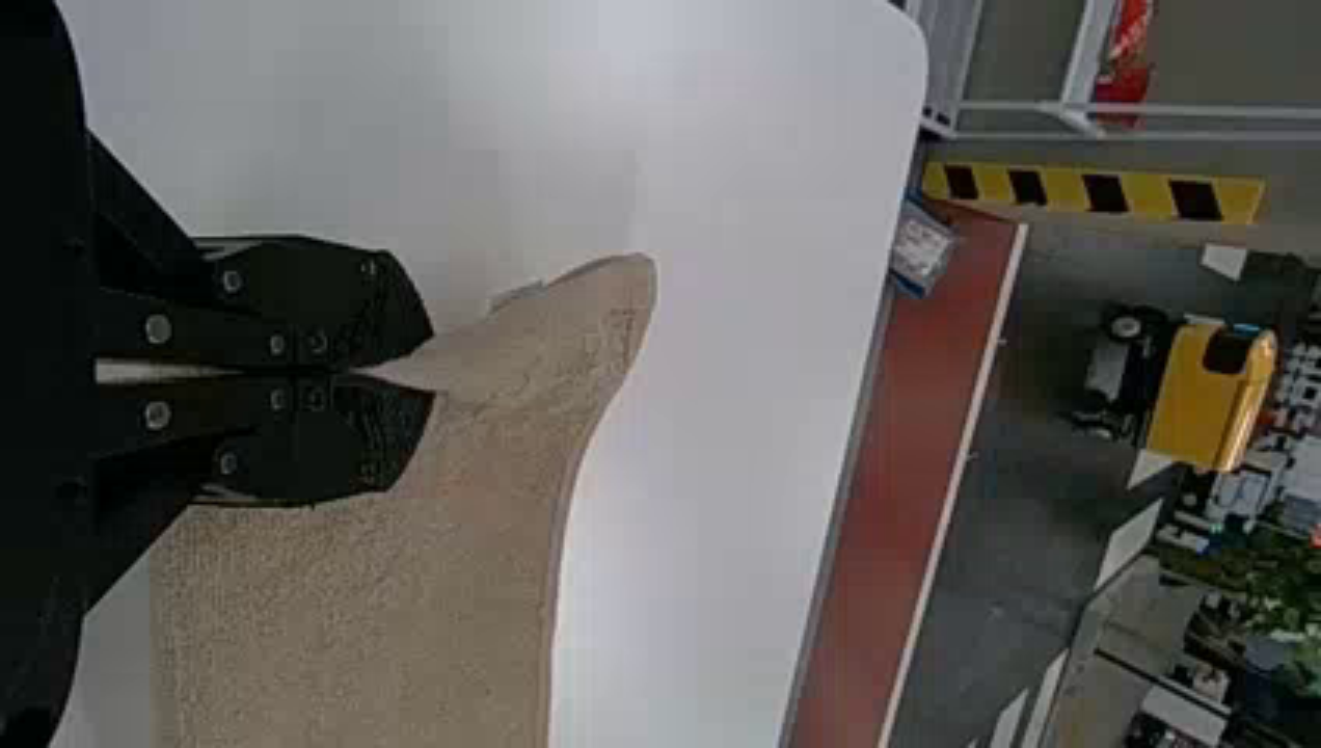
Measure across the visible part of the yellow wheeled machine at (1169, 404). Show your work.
Actual size ≈ 71.0 cm
Endpoints: (1155, 450), (1196, 322)
Size in the image = √((1196 − 1155)² + (450 − 322)²) = 134 px
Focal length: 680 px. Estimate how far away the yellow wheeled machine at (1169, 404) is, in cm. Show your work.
Distance from the camera = focal length × actual size / size in the image = 680 × 71.0 / 134 = 360.3 cm
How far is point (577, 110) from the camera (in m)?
0.286
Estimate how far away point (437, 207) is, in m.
0.256
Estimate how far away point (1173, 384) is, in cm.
355.3
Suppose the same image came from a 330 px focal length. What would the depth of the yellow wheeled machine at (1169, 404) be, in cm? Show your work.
Distance from the camera = focal length × actual size / size in the image = 330 × 71.0 / 134 = 174.9 cm
